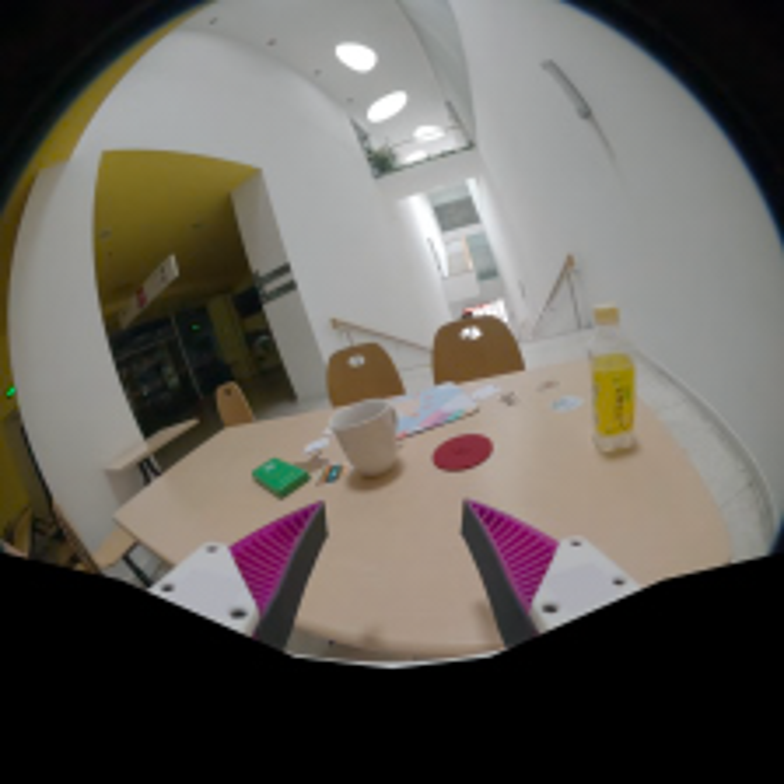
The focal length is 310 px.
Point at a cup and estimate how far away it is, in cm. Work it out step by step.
Location: (365, 439)
Opposite edges: (337, 437), (393, 437)
Apparent span = 393 - 337 = 56 px
True span ≈ 7.9 cm
Distance from the camera = focal length * true span / apparent span = 310 * 7.9 / 56 = 43.7 cm
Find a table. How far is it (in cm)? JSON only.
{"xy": [386, 526], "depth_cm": 33.6}
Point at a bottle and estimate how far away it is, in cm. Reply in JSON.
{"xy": [614, 383], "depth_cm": 27.0}
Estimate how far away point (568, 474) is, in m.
0.308
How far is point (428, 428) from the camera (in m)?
0.547
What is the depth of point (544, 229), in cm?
343.3
